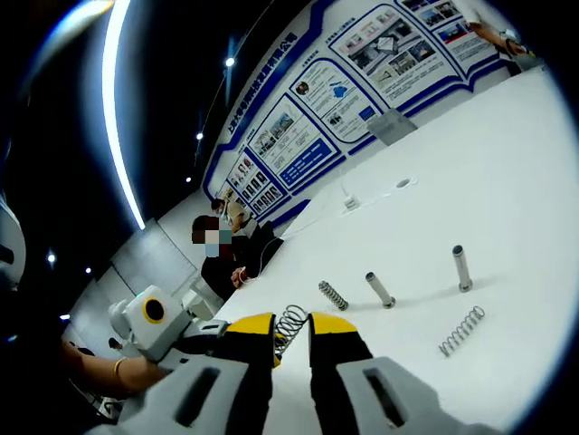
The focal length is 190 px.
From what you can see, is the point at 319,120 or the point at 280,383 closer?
the point at 280,383

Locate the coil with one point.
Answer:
(290, 323)

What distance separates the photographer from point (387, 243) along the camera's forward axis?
30.7cm

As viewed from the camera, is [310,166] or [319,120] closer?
[319,120]

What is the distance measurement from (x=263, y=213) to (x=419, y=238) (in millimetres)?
3790

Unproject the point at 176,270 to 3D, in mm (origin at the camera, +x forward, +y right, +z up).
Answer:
(3846, -2773, -1107)

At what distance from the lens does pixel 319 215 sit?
796 mm

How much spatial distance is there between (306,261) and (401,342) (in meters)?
0.374

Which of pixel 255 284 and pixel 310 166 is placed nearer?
pixel 255 284

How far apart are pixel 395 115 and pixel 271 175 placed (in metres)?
2.266

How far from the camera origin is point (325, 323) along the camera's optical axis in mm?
89

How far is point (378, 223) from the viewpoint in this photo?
1.264 feet

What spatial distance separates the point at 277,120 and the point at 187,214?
3493 mm

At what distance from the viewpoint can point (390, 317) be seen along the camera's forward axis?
18.5 cm

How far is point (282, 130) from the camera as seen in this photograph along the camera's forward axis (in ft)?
8.009

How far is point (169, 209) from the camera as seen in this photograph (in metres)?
4.199

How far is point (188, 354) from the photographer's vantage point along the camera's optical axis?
0.129 m

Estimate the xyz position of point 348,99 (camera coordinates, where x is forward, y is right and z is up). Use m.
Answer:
(1.731, 0.624, 1.395)
